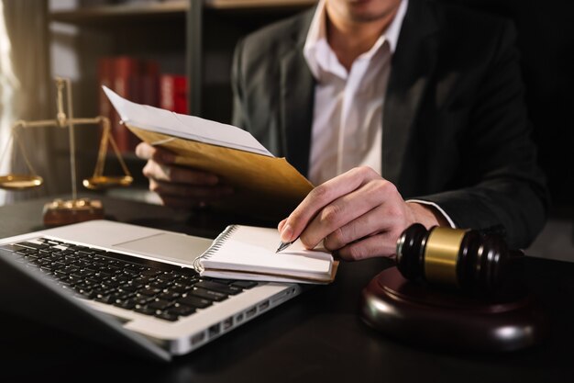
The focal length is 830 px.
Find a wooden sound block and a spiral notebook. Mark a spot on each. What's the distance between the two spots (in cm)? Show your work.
Wooden sound block: pixel (450, 315), depth ≈ 69.1 cm
Spiral notebook: pixel (263, 258), depth ≈ 81.7 cm
Offset in the image plane ≈ 16.3 cm
Depth offset = 81.7 - 69.1 = 12.6 cm
Distance = √(offset in the image plane² + depth offset²) = √(16.3² + 12.6²) = 20.6 cm
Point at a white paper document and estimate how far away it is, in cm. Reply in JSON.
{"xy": [184, 125], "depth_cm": 89.8}
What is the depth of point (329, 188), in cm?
86.8
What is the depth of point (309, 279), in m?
0.799
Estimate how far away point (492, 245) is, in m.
0.715
